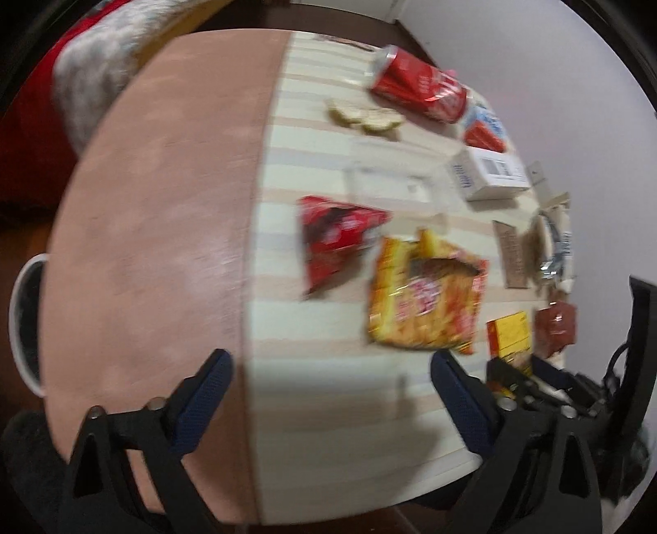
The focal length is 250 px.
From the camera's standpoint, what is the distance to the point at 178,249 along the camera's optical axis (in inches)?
5.49

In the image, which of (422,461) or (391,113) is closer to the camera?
(422,461)

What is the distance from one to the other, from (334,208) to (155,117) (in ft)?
0.646

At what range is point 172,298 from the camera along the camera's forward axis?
0.433ft

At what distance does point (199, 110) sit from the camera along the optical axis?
0.166 m

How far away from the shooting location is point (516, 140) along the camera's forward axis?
697 mm

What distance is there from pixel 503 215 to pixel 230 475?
349 mm

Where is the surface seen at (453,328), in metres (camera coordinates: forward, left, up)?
(0.159, -0.086, -0.035)

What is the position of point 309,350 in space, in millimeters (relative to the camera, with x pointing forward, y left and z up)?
(147, 13, -44)

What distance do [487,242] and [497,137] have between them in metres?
0.151

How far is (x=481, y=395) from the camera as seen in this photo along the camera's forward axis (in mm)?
73

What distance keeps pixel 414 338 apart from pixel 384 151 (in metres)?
0.161

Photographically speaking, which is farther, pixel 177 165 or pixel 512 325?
pixel 512 325

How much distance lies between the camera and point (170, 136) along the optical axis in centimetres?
15.4

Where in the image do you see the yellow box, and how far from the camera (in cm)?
(509, 333), 17.4 cm

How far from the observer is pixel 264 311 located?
146 mm

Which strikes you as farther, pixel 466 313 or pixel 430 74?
pixel 430 74

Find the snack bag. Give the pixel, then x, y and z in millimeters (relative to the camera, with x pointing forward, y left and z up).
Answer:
(423, 296), at (157, -61, -12)

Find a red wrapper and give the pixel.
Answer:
(332, 238)

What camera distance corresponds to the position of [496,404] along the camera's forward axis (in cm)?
6.6
